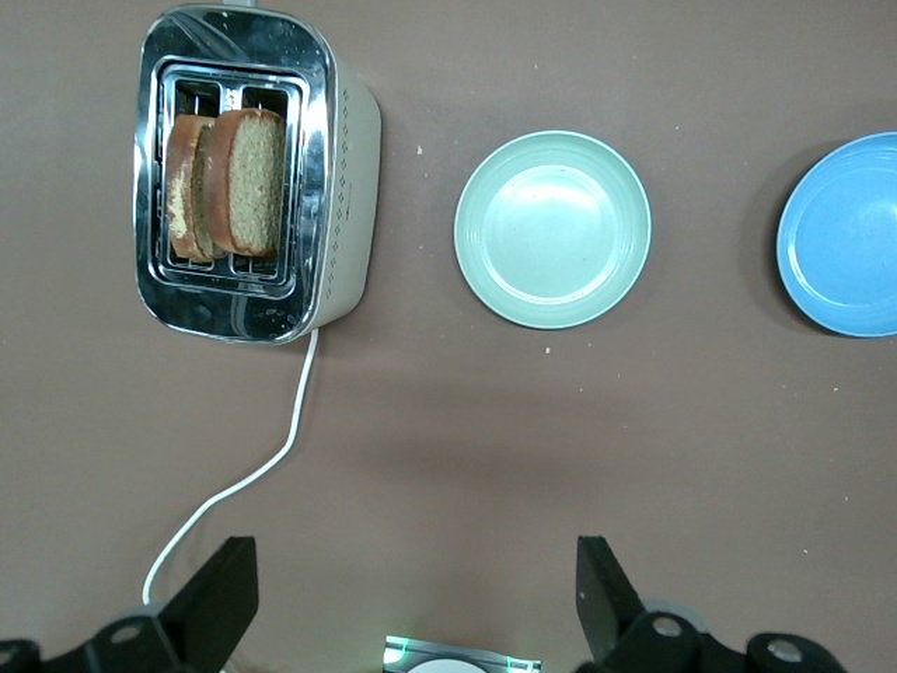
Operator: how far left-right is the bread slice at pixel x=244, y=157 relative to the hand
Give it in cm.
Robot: Maybe 13.8 centimeters left.
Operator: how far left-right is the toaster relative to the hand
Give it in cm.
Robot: Maybe 16.6 centimeters left.
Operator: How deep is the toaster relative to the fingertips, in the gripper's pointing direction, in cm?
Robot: 25.4 centimeters along the approach axis.
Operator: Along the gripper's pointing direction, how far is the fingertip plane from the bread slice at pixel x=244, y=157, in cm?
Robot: About 23.5 centimeters along the axis.
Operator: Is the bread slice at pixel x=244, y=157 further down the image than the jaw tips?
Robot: No.
